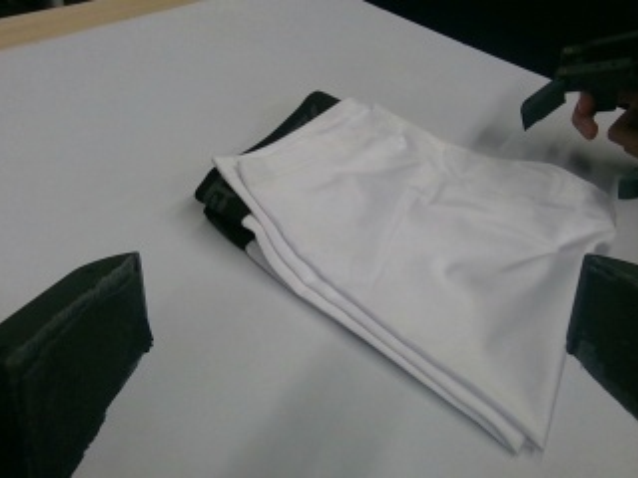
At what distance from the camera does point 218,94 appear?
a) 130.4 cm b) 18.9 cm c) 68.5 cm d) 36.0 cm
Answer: d
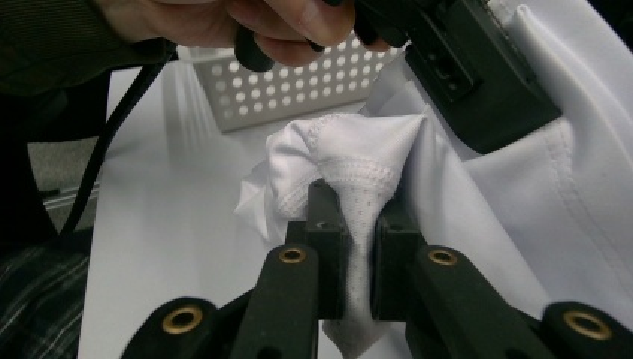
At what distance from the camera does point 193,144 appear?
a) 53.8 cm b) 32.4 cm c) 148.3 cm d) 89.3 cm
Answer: b
